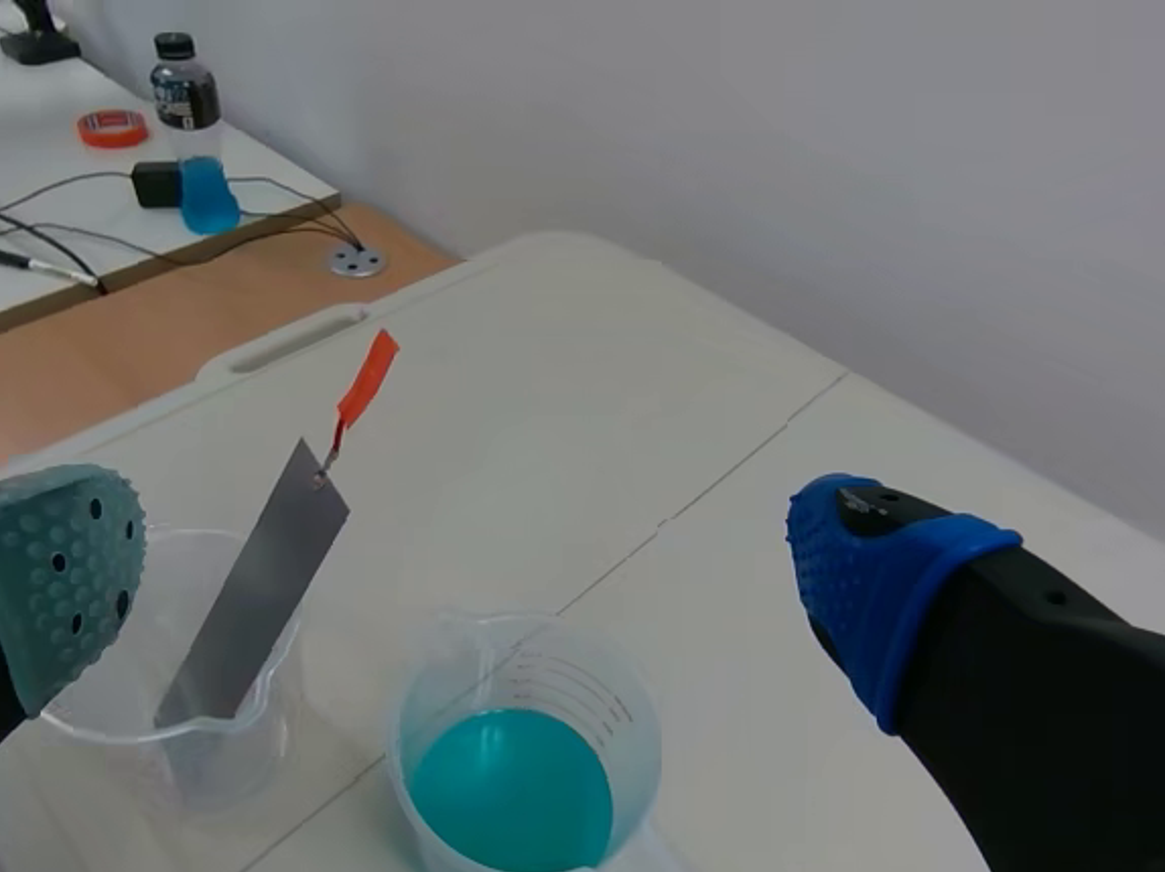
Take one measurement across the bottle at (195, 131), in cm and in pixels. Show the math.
Actual size ≈ 5.9 cm
Endpoints: (168, 137), (218, 127)
Size in pixels = √((218 − 168)² + (137 − 127)²) = 51 px
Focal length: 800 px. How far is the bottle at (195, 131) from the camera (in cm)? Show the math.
Distance from the camera = focal length × actual size ÷ size in pixels = 800 × 5.9 ÷ 51 = 92.5 cm
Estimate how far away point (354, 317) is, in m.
0.559
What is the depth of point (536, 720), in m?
0.326
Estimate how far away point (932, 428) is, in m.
0.550
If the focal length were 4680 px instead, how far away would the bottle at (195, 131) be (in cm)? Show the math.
Distance from the camera = focal length × actual size ÷ size in pixels = 4680 × 5.9 ÷ 51 = 541.4 cm
